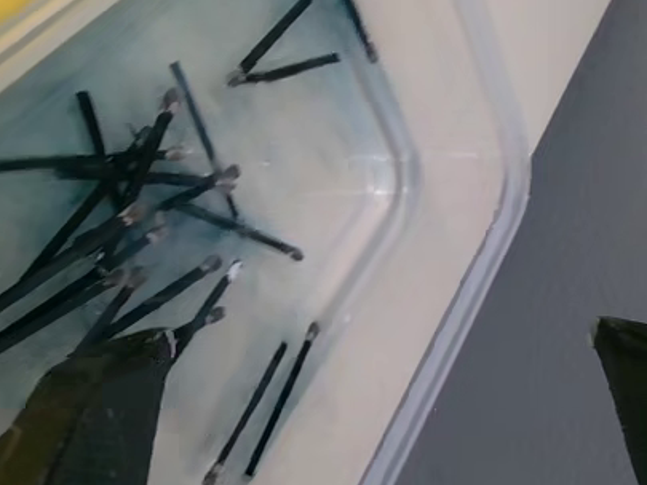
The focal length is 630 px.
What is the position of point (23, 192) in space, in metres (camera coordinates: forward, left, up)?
(0.150, 0.071, 0.012)

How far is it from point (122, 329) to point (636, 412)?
0.417 feet

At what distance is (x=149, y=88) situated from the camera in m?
0.175

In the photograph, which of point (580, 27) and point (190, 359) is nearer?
point (190, 359)

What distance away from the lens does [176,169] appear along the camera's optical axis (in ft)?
0.579

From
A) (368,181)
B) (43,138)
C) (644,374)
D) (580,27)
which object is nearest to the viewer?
(644,374)

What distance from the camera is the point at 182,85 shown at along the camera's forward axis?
182 millimetres

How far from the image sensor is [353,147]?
0.242 metres

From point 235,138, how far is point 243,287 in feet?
0.156

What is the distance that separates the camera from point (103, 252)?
15.7 centimetres

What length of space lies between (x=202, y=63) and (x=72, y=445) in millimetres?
142

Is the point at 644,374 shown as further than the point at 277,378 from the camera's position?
No

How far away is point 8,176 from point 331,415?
5.79 inches

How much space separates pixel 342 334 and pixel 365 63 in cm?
10.4

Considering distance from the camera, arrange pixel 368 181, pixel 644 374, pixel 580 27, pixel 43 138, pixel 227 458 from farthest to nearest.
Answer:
pixel 580 27
pixel 368 181
pixel 227 458
pixel 43 138
pixel 644 374

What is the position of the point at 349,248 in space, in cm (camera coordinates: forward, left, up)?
(24.5, -1.0, -0.3)

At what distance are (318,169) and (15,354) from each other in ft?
0.393

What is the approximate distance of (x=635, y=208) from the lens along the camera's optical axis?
42.6cm

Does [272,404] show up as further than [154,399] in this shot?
Yes

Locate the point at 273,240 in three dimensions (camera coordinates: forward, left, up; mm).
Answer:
(212, 16, 0)

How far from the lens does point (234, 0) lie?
0.633 ft

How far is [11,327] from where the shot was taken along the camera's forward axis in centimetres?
14.6

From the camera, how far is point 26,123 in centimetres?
14.9
